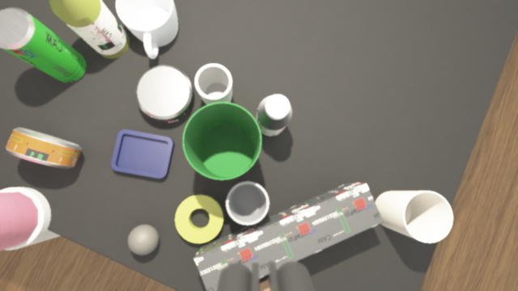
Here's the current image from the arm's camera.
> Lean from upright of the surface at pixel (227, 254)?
90°
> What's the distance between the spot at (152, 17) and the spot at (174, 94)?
0.151 metres
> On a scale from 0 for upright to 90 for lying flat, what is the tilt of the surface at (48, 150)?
54°
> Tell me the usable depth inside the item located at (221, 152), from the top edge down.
0.123 metres
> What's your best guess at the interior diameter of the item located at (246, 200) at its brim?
0.052 metres
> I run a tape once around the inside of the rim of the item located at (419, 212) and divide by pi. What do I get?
0.063 metres
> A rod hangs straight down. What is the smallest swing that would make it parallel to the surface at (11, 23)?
90°
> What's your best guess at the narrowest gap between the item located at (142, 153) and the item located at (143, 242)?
0.070 metres
